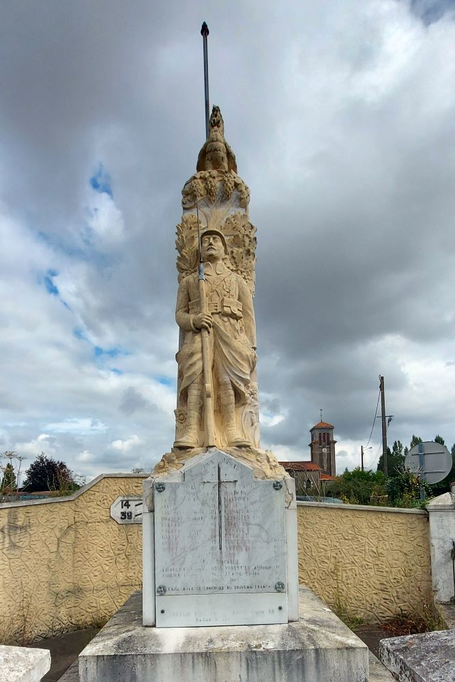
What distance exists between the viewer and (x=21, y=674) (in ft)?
5.56

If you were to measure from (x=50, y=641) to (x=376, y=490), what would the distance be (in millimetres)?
9283

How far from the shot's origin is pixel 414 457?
7.09 metres

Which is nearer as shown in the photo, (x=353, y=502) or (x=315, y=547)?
(x=315, y=547)

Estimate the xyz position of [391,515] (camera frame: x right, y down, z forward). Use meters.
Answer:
(2.22, 2.36, 6.45)

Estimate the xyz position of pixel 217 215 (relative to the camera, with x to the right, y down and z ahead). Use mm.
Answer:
(-110, -1340, 5117)

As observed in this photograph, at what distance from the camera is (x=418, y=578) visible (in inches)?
245

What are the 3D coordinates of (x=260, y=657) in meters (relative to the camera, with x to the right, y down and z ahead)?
(0.20, 1.92, 2.89)

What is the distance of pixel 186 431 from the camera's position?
13.1 feet

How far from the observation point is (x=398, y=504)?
7871 mm

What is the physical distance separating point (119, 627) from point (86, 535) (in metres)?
3.76

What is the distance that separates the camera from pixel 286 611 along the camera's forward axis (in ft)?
10.9

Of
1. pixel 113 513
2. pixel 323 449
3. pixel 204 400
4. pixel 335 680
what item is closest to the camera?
pixel 335 680

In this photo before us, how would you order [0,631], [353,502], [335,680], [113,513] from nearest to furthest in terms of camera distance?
[335,680]
[0,631]
[113,513]
[353,502]

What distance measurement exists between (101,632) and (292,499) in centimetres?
161

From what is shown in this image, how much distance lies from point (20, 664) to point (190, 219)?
410 centimetres

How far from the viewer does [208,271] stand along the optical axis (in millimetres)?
4570

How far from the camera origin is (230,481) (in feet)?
11.5

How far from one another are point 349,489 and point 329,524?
1430 cm

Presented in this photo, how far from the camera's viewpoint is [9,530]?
20.2 ft

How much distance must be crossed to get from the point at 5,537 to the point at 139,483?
1878 mm

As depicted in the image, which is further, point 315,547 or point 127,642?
point 315,547

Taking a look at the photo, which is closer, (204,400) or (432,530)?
(204,400)
